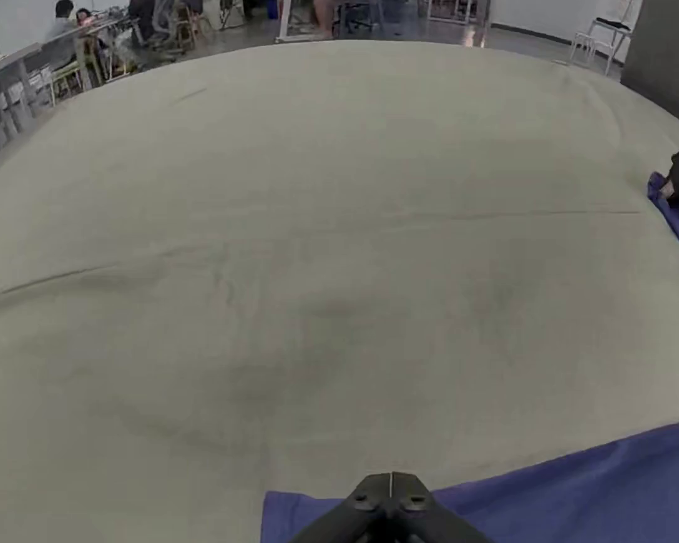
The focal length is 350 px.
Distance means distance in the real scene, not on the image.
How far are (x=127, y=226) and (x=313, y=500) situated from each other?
285 mm

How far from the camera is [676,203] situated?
1.001 feet

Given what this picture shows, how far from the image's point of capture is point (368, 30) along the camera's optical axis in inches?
154.45

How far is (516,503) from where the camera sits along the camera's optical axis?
12.8 cm

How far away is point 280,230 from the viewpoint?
0.903 feet

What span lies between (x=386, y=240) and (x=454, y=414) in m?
0.138

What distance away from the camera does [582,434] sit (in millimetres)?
147

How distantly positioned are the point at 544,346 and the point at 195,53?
4862 mm

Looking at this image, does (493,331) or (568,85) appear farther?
(568,85)

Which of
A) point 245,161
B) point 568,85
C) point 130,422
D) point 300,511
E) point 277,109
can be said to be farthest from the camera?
point 568,85

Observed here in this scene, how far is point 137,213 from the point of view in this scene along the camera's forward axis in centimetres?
31.1

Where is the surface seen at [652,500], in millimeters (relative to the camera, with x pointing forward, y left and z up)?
(110, -166, -119)

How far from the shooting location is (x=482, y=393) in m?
0.172

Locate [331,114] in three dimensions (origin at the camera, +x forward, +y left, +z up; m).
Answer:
(0.444, 0.015, 0.207)

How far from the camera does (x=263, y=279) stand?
0.787 feet

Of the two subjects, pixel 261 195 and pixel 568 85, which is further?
pixel 568 85

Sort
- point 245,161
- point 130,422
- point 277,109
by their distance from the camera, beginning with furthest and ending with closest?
point 277,109 > point 245,161 > point 130,422

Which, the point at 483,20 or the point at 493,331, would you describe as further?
the point at 483,20

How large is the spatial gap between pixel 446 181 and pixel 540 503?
0.904 feet

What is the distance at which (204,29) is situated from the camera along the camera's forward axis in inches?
173.47

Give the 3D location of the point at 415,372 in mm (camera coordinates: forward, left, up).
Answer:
(185, -41, -55)

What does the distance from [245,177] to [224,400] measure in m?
0.226

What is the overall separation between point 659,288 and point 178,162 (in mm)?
498
